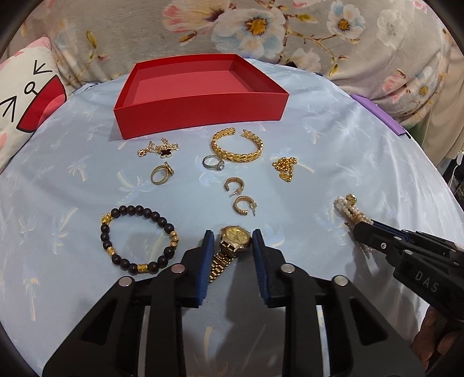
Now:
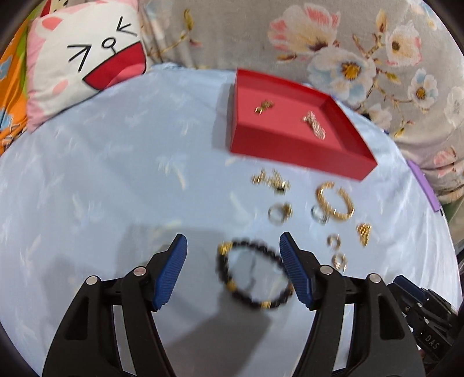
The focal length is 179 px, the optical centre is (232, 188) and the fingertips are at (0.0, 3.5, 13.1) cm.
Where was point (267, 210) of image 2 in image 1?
[150, 175]
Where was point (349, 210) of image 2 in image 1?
[258, 149]
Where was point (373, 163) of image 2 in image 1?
[284, 94]
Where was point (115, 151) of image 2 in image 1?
[43, 173]
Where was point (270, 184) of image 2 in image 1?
[156, 152]
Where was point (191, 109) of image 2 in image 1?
[98, 116]
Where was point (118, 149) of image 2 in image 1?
[45, 170]
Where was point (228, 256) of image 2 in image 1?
[110, 225]
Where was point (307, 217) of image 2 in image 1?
[197, 168]
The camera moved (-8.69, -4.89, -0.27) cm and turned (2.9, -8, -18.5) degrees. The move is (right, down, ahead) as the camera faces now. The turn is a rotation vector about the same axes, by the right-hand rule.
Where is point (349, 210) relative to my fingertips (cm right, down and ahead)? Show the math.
Same point in image 1: (258, 149)
Lens distortion: too large to triangulate
Estimated depth ≈ 20.3 cm
Right of the camera ≈ 15.8 cm
Down from the camera ≈ 3.0 cm
Offset = (right, down, depth) − fingertips = (15.8, 3.0, 20.3) − (0.0, 3.5, 13.1) = (15.8, -0.5, 7.2) cm
Would closing now pinch that exact spot? no
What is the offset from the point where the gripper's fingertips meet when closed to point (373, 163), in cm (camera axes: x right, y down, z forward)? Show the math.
Same point in image 1: (284, 94)
Lens distortion: too large to triangulate
Estimated depth ≈ 21.7 cm
Right of the camera ≈ 22.5 cm
Down from the camera ≈ -3.9 cm
Offset = (right, down, depth) − fingertips = (22.5, -3.9, 21.7) − (0.0, 3.5, 13.1) = (22.5, -7.4, 8.6) cm
Would closing now pinch that exact spot? no
